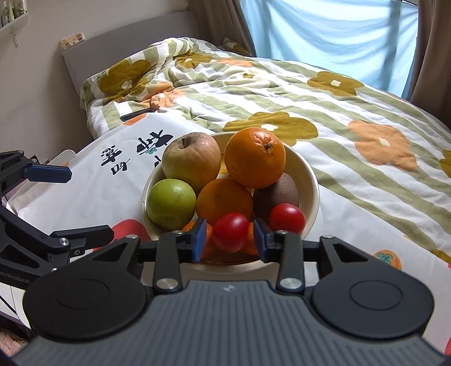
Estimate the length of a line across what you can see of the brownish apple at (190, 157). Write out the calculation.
Real size ≈ 6.9 cm
Opposite edges: (167, 146), (218, 172)
Size in the image = √((218 - 167)² + (172 - 146)²) = 57 px
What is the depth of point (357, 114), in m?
0.702
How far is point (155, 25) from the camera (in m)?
1.162
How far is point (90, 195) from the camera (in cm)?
28.8
